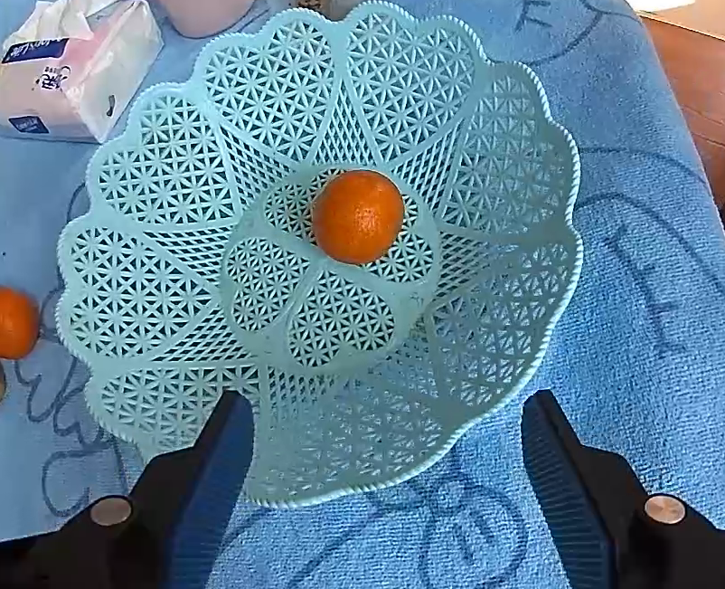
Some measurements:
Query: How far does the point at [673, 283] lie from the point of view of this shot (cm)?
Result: Approximately 18.6cm
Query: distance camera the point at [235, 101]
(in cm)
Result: Approximately 26.0cm
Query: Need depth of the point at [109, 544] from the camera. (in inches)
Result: Approximately 2.7in
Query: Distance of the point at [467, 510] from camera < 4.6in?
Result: No
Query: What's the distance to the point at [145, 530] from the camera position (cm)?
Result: Approximately 7.5cm
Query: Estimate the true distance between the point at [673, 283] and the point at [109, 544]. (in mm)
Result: Approximately 197mm
